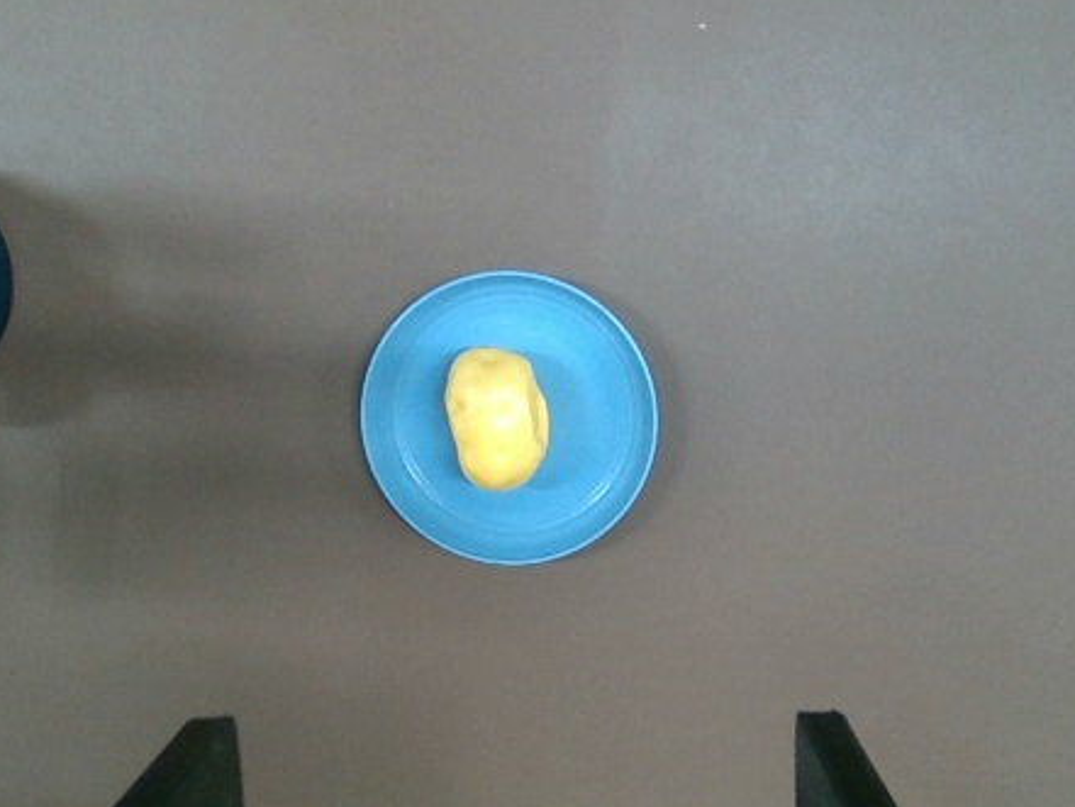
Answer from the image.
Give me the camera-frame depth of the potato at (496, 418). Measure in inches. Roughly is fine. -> 23 inches or so.
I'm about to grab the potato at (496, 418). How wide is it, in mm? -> Just about 64 millimeters.
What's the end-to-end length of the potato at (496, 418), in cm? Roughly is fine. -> Roughly 9 centimeters.
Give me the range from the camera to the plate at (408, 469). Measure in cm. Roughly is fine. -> About 65 centimeters from the camera.
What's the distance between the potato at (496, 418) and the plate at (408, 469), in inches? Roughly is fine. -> I get 4 inches.
